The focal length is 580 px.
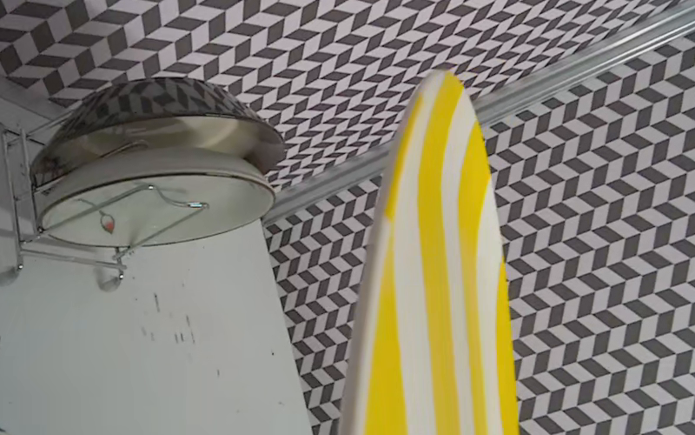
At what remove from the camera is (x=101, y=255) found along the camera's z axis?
0.580 m

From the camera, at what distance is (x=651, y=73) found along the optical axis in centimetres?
82.9

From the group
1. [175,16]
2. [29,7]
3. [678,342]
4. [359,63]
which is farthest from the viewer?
[678,342]

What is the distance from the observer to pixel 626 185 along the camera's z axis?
2.699 feet

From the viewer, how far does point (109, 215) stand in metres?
0.426

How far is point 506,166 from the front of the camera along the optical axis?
868 mm

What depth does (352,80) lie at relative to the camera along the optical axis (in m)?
0.727

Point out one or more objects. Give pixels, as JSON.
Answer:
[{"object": "wire rack", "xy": [20, 224]}]

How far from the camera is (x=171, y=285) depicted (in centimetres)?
69.1

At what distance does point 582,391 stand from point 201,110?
639mm

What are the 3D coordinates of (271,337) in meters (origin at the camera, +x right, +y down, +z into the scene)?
(-0.121, 0.175, 0.907)

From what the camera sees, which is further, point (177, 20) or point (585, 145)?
point (585, 145)

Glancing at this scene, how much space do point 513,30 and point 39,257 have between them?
600 mm

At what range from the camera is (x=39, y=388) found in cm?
45.2

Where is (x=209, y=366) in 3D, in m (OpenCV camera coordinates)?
(-0.171, 0.172, 0.712)

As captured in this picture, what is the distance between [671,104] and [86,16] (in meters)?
0.728

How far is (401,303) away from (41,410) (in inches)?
17.36

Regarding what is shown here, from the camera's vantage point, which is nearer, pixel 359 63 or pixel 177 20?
pixel 177 20
